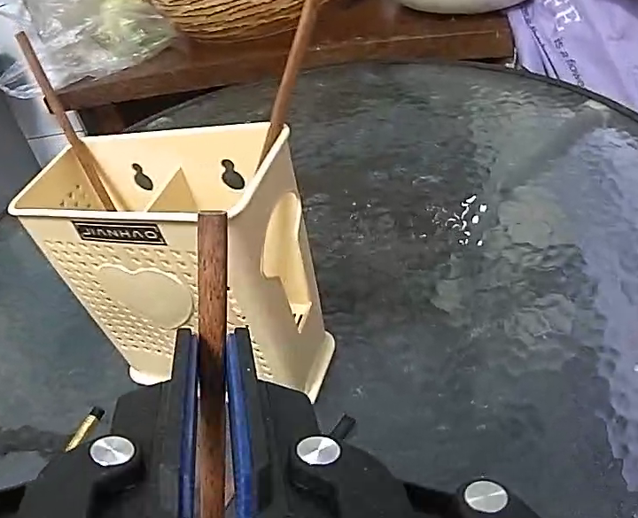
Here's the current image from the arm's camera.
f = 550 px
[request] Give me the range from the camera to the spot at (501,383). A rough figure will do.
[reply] About 0.30 m
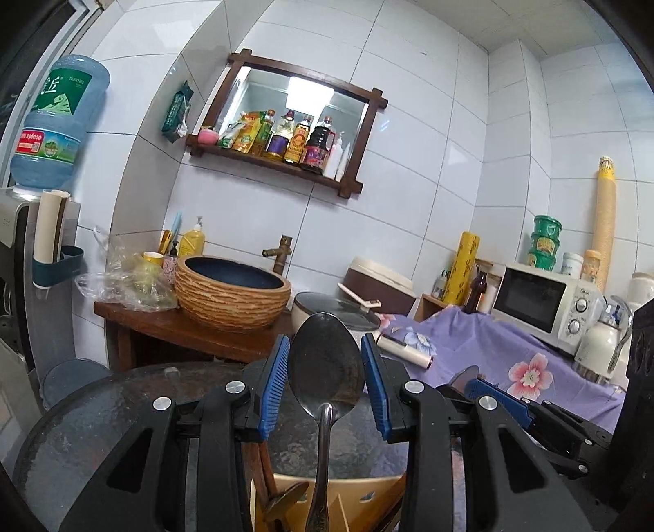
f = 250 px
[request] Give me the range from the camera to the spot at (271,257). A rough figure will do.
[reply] About 1.03 m
